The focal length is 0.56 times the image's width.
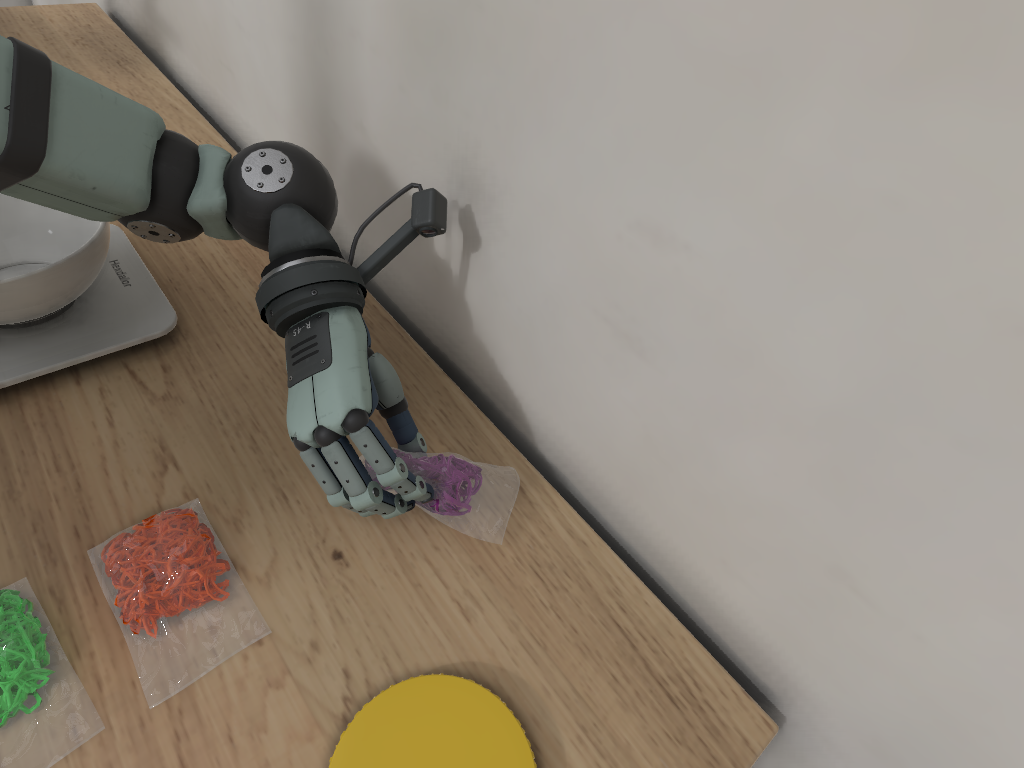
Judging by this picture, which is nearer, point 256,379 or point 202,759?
point 202,759

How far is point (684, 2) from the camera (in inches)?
9.20

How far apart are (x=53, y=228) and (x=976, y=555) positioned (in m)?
0.636

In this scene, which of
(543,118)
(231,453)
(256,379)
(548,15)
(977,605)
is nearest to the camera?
(977,605)

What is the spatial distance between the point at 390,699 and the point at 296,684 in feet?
0.183

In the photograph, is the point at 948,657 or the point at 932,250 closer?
the point at 932,250

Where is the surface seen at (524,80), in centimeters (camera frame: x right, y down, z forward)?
(0.7, -16.3, 31.6)

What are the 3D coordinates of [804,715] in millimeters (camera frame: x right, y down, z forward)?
(171, 193, 343)

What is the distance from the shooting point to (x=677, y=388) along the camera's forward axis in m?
0.318

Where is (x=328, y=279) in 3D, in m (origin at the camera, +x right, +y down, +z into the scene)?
(-0.107, -0.061, 0.343)

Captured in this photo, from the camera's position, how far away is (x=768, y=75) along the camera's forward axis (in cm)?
22.0

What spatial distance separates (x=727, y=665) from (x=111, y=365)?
0.492m

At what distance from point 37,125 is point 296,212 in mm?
123

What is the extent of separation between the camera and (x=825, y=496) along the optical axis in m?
0.273

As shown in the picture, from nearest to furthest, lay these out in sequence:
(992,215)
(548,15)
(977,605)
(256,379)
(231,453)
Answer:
(992,215), (977,605), (548,15), (231,453), (256,379)

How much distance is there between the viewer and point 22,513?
362mm

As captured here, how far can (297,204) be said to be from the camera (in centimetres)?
35.5

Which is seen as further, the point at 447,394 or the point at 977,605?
the point at 447,394

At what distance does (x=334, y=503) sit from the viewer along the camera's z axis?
1.110 ft

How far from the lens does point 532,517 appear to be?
41.3cm

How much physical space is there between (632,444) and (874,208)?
0.634 ft

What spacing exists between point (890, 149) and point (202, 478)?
0.416m

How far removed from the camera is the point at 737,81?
23.0 cm
